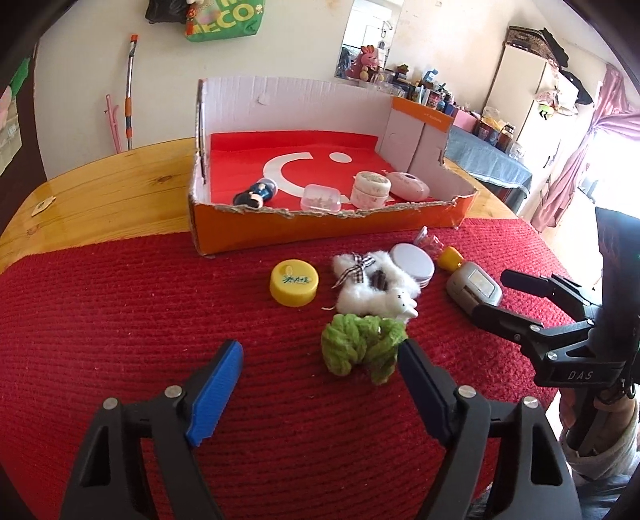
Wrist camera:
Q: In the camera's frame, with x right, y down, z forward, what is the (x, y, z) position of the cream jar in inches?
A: (1.8, -3.2, 8.3)
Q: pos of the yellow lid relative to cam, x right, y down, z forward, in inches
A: (-0.6, 0.1, 5.7)
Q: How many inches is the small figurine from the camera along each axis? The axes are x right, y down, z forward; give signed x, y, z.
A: (-2.0, -2.6, 7.1)
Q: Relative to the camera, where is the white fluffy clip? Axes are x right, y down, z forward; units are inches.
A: (1.4, 0.2, 6.1)
